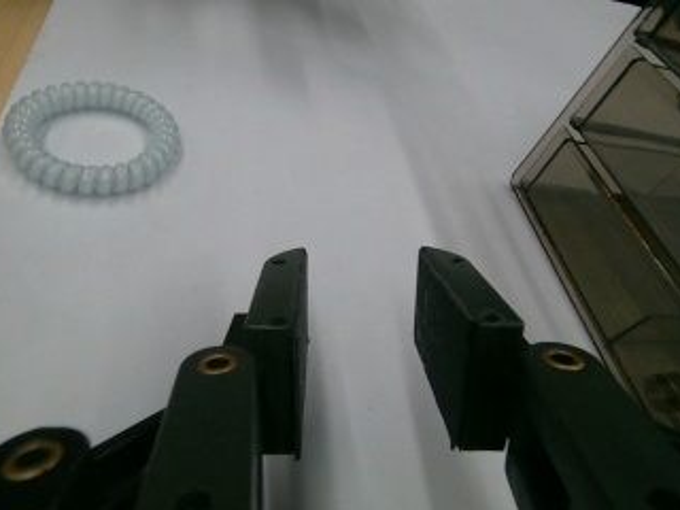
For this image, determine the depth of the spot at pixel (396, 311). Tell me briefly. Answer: About 148 millimeters from the camera.
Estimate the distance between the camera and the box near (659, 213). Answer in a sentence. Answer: I'd estimate 144 millimeters.
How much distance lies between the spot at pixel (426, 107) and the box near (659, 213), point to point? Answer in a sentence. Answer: My estimate is 120 millimeters.
